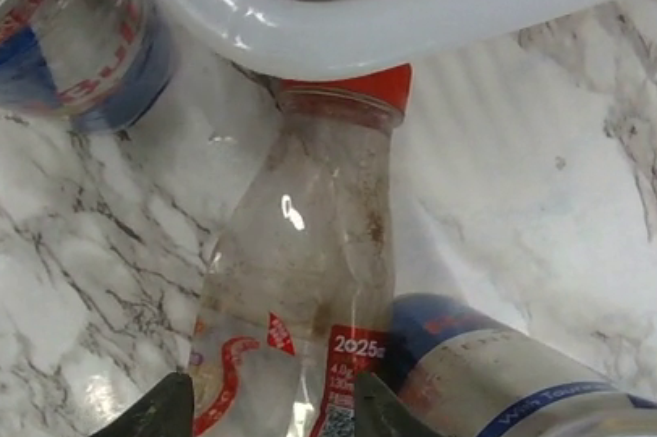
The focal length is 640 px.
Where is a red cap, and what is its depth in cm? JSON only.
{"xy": [387, 88], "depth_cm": 18.8}
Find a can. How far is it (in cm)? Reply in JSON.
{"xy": [21, 12], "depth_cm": 9.2}
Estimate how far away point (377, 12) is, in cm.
11.8
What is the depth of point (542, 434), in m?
0.111
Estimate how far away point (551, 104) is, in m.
0.229
